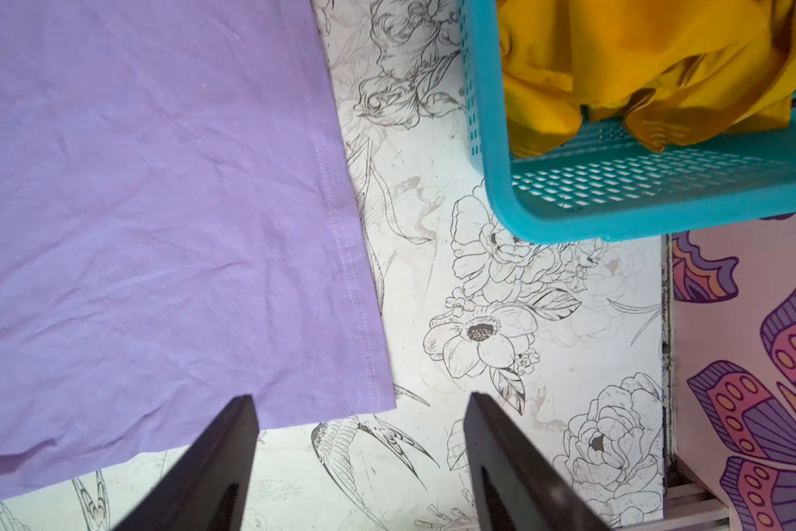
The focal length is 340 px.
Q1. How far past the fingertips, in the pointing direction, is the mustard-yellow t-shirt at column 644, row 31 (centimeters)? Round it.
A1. 13

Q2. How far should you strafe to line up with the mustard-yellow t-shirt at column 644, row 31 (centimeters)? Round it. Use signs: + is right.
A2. 14

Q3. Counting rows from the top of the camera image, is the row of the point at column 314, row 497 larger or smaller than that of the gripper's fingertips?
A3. larger

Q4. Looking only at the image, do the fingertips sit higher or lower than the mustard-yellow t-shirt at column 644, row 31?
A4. lower

